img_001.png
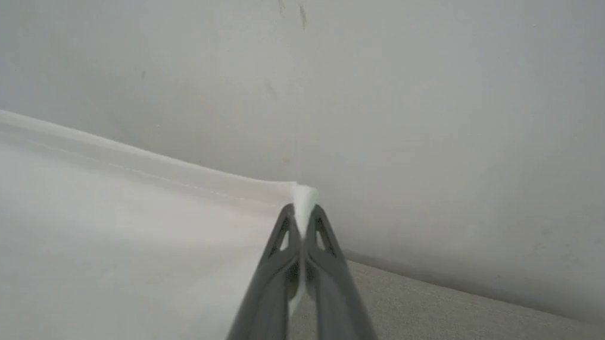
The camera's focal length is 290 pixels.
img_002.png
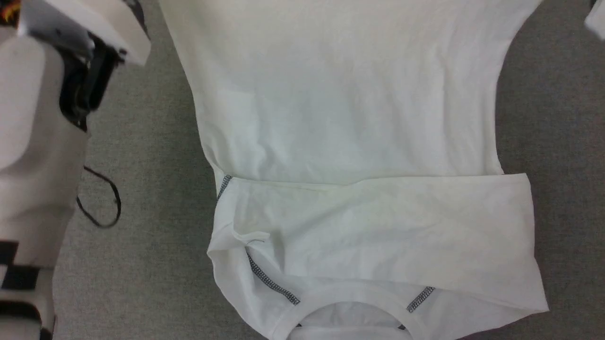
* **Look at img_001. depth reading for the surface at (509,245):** 32.1 centimeters.
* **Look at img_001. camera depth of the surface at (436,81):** 21.6 centimeters.
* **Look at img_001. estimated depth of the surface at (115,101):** 34.0 centimeters.
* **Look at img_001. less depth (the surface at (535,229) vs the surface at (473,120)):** The surface at (473,120).
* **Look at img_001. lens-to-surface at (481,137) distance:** 23.7 centimeters.
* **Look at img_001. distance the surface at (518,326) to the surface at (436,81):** 24.0 centimeters.
